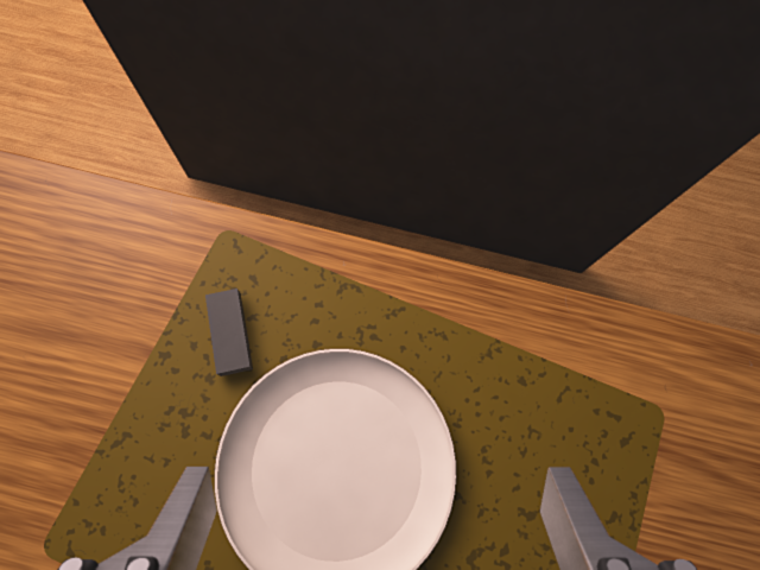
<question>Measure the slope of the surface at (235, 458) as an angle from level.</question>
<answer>25 degrees.</answer>
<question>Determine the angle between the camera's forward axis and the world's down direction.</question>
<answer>18 degrees.</answer>
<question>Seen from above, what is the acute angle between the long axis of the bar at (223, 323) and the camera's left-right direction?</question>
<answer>77 degrees.</answer>
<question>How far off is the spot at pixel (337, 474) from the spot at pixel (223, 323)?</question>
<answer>16 centimetres.</answer>
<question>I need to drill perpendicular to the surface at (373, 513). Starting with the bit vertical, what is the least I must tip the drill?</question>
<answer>0 degrees.</answer>
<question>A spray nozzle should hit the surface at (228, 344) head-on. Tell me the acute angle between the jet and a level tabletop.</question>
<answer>90 degrees.</answer>
